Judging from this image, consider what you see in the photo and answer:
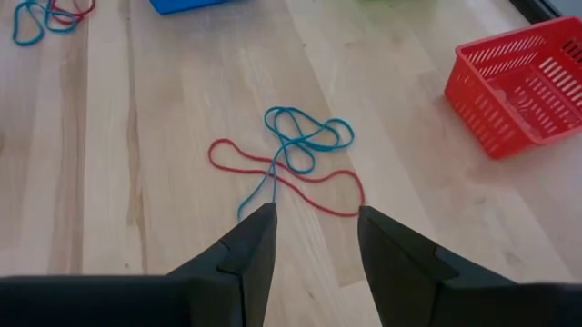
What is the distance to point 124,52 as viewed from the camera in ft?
1.059

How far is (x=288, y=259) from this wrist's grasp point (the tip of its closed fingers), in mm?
138

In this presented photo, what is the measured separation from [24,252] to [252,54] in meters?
0.272

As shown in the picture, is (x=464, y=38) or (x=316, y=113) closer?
(x=316, y=113)

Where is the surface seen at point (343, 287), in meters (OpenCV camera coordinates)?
(0.039, 0.095, 0.226)

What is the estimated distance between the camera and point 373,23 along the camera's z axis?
0.364 meters

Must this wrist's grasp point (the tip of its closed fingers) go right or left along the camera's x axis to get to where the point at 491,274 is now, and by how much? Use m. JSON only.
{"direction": "right", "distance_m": 0.031}

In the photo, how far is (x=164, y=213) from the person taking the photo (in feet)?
0.803

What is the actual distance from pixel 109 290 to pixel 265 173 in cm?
23.1

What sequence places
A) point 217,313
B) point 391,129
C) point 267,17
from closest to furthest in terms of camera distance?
point 217,313 < point 391,129 < point 267,17

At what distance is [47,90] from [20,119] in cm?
3.8

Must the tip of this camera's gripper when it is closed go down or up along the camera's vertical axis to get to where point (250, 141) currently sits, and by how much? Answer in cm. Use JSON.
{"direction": "up", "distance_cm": 4.1}

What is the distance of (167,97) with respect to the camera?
0.979 ft

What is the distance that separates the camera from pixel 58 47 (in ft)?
1.052

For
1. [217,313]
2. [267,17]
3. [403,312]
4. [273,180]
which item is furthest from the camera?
[267,17]

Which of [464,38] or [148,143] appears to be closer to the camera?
[148,143]

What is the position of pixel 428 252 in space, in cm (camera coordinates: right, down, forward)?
(3.3, 2.1, 7.0)

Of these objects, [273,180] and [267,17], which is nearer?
[273,180]

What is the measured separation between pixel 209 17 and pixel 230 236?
0.351 m

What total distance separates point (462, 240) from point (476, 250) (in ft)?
0.042

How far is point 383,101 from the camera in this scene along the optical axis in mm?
310

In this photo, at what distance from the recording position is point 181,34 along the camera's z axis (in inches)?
13.34

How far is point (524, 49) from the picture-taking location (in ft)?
1.017

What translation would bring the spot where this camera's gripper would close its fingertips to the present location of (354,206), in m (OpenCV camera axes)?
(0.043, 0.018, 0.147)

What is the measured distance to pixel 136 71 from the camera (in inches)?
12.26

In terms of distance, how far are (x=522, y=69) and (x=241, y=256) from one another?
0.407 m

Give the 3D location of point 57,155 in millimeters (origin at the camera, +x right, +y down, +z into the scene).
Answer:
(-212, -8, 263)
